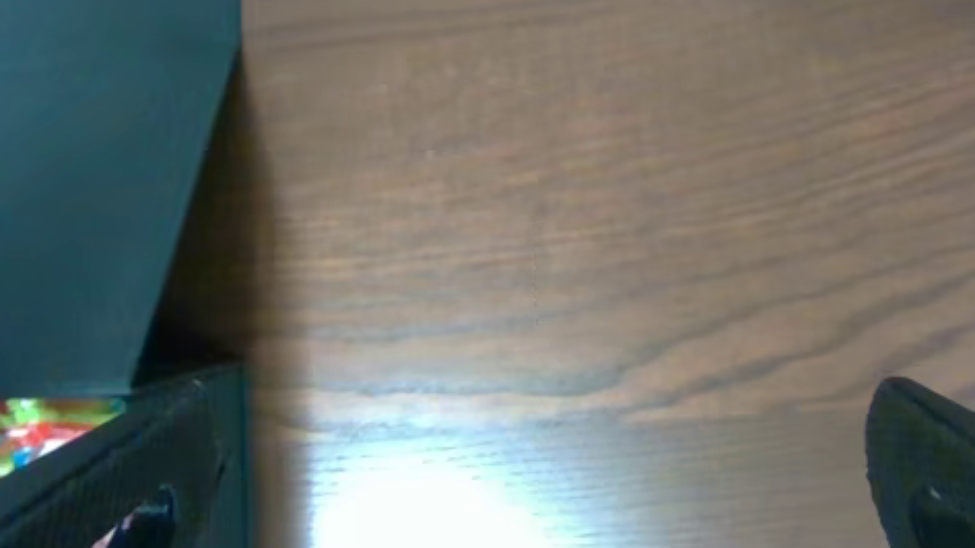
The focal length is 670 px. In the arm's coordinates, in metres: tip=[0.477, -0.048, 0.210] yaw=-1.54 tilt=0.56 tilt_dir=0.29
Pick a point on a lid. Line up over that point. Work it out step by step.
Lid: at (46, 143)
Going straight down, the gripper lands at: (609, 317)
Error right in the picture ≈ -0.281 m
Error up in the picture ≈ 0.083 m
Picture right, in the arm's axes = (cos(yaw), sin(yaw)) = (cos(-1.54), sin(-1.54)) = (0.031, -1.000)
Picture up, in the arm's axes = (-sin(yaw), cos(yaw)) = (1.000, 0.031)
Move = error right · picture right + error up · picture up = -0.281 · (0.031, -1.000) + 0.083 · (1.000, 0.031) = (0.074, 0.284) m
Target = tip + move = (0.477, -0.048) + (0.074, 0.284) = (0.551, 0.236) m
Distance to move = √(0.074² + 0.284²) = 0.293 m
Lined up already (within 0.02 m)? 0.293 ≥ 0.02, so no
